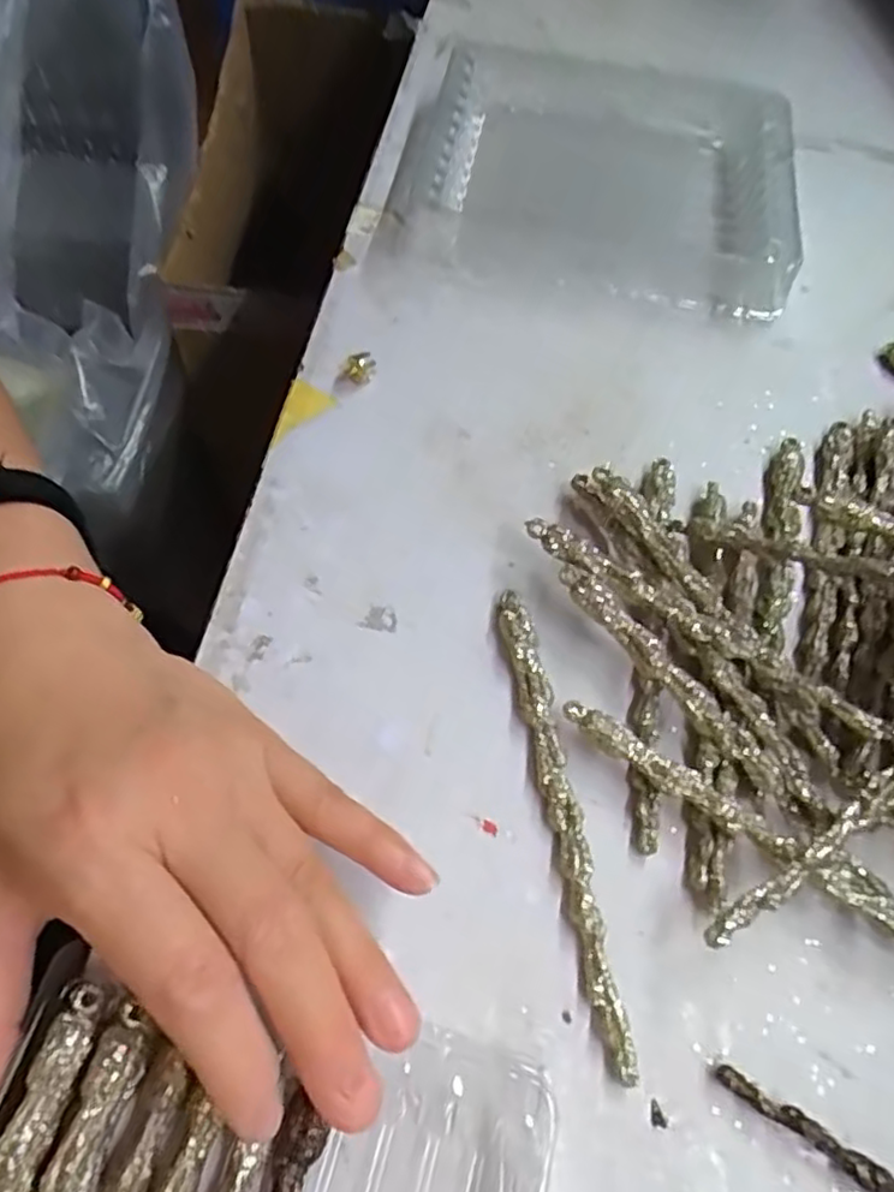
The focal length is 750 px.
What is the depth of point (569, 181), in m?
0.38
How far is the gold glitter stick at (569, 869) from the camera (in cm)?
24.7
